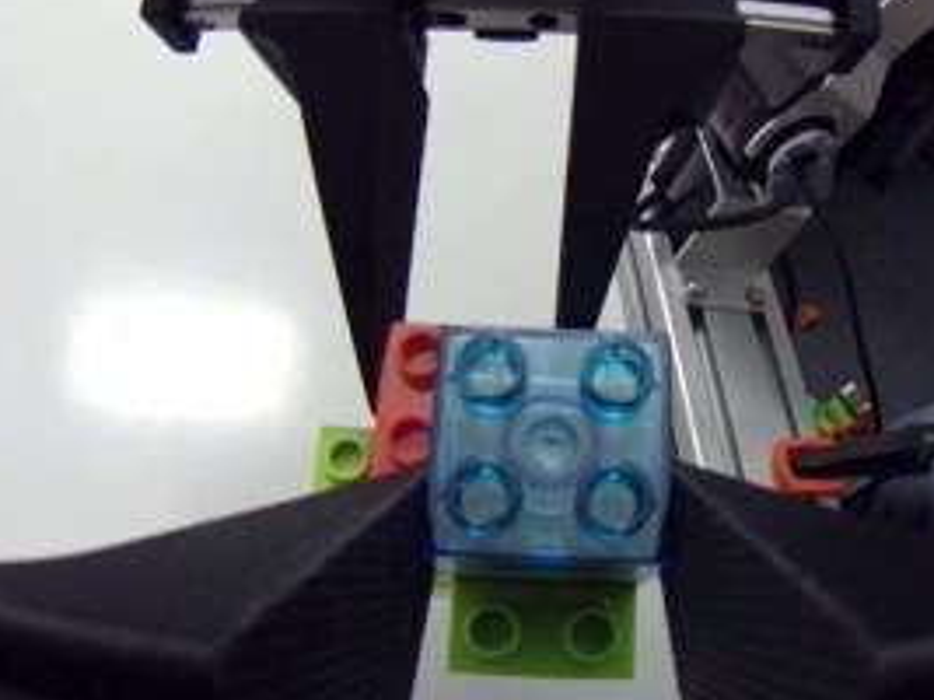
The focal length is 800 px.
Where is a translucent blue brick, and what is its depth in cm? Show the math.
Pixel: (557, 442)
Edges: (432, 444), (673, 450)
Apparent size = sqrt((673 - 432)^2 + (450 - 444)^2) = 241 px
Real size: about 3.0 cm
Depth = focal length * real size / apparent size = 800 * 3.0 / 241 = 10.0 cm
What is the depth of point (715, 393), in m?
0.382
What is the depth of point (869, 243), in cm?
177.1
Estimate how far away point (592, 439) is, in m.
0.099
